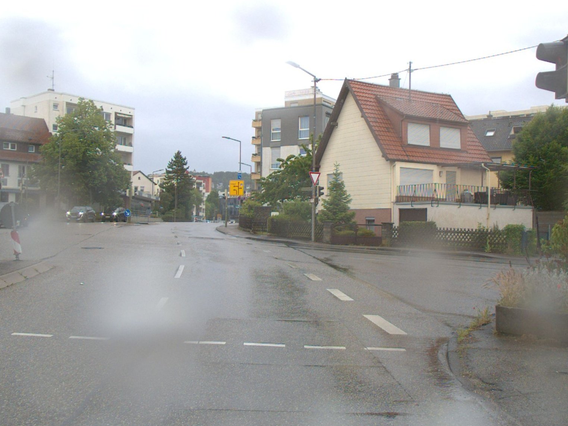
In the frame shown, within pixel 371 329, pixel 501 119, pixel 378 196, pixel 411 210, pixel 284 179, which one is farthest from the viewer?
pixel 501 119

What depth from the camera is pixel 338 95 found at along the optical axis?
36.4 metres

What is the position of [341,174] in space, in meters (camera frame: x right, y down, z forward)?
(3.55, -2.21, 36.93)

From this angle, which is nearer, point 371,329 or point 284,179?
point 371,329

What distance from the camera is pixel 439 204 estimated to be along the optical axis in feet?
98.9

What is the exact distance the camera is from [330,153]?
38.0 meters

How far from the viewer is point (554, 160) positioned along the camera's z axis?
39.3 m

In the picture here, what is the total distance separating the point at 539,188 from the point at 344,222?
1609 cm

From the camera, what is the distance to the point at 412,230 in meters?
28.4

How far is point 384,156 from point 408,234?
562 cm

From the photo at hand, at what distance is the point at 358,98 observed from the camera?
34912 mm

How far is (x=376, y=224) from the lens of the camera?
96.7 ft

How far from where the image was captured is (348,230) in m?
31.6

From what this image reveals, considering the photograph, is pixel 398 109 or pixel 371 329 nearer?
pixel 371 329

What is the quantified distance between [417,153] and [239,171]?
102 feet

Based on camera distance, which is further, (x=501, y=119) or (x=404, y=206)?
(x=501, y=119)

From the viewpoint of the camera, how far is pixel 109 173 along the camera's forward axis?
75424 mm

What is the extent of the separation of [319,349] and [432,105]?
32.9 metres

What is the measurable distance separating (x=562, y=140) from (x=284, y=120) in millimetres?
30919

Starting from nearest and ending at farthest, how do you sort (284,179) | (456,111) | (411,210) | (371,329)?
(371,329), (411,210), (456,111), (284,179)

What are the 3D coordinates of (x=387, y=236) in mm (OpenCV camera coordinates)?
(4981, 1072, 28924)

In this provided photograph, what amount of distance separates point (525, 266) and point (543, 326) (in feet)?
4.98

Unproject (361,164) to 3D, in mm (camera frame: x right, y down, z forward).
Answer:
(4503, -2695, 35257)
